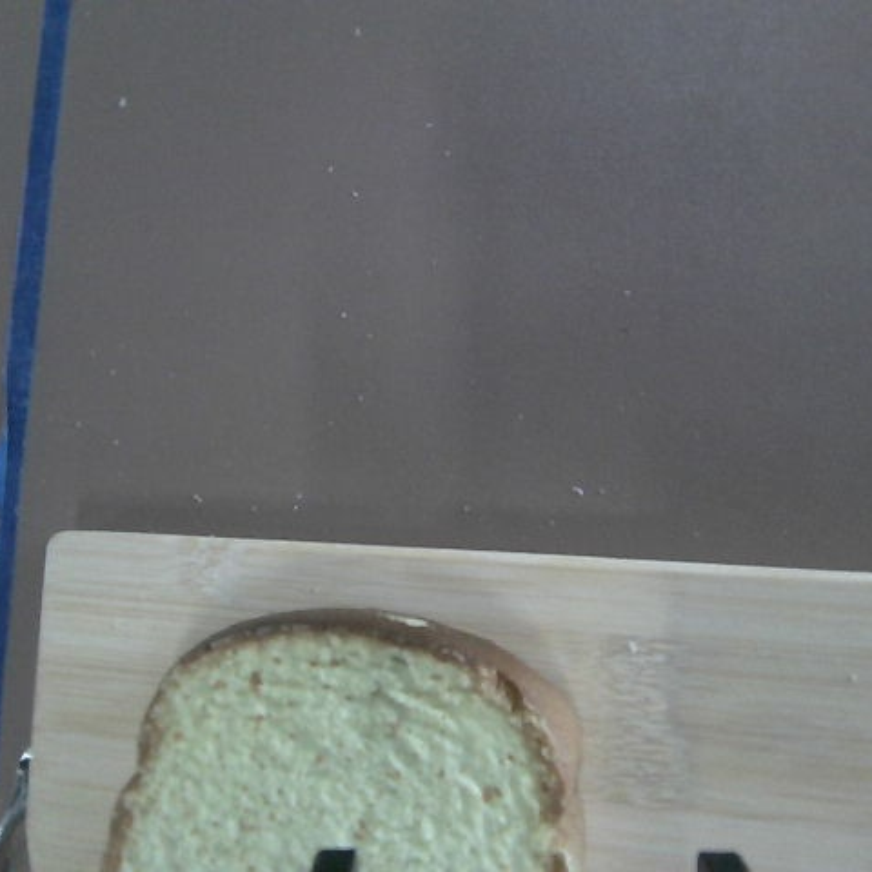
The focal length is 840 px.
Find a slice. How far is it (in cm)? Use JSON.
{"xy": [344, 765], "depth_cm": 19.1}
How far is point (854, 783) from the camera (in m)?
0.187
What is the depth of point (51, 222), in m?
0.263
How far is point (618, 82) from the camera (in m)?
0.226
